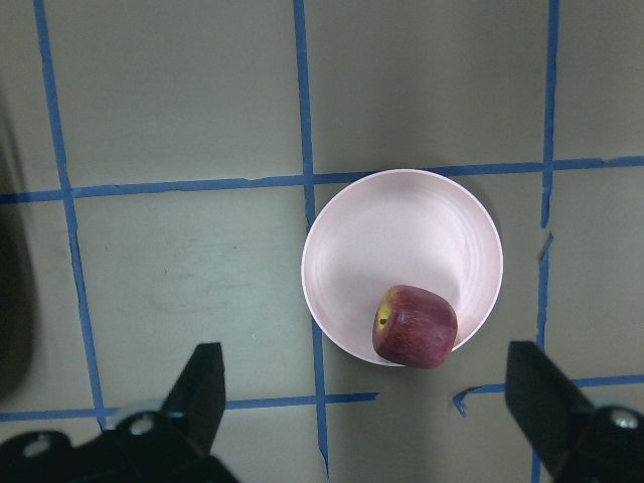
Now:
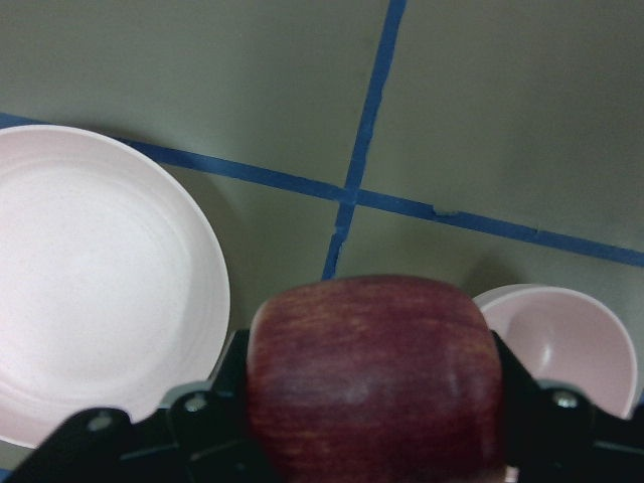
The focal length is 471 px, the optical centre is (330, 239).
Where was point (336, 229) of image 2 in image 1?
[544, 189]
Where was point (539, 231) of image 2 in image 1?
out of view
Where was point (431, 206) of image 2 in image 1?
[600, 158]
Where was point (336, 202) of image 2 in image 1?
[540, 172]
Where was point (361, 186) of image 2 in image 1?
[554, 158]
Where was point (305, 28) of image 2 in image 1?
[502, 74]
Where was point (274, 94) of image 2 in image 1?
[491, 117]
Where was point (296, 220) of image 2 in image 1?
[518, 190]
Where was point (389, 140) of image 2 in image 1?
[566, 125]
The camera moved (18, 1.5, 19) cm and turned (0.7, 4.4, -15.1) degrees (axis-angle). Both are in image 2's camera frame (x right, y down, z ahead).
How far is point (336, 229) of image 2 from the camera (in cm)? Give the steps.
Same point in image 1: (544, 189)
Lens distortion: small
With the camera's turn undone = (544, 189) rotated by (-0.7, -4.4, 15.1) degrees = (507, 247)
Disparity in x = 507 - 336 = 171 px
Pixels from centre = 507 - 330 = 177 px
Depth = (focal length * move right - pixels from centre * move ahead) / disparity = (471 * 18 - 177 * 19) / 171 = (8478 - 3363) / 171 = 5115 / 171 = 29.9 cm
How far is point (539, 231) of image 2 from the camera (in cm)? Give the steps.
Same point in image 1: out of view, so can't triangulate
Estimated depth: about 30.9 cm
